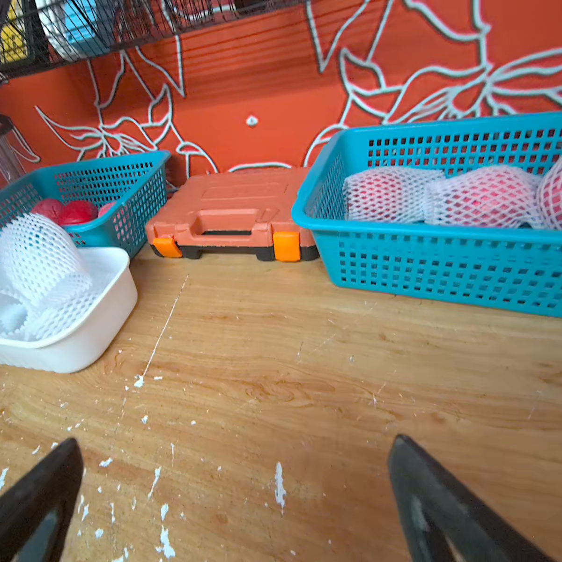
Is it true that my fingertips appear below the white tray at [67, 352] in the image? yes
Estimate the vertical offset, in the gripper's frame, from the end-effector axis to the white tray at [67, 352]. 5.5 inches down
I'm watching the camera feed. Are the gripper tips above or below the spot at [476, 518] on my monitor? above
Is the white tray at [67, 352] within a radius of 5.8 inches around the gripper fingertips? no
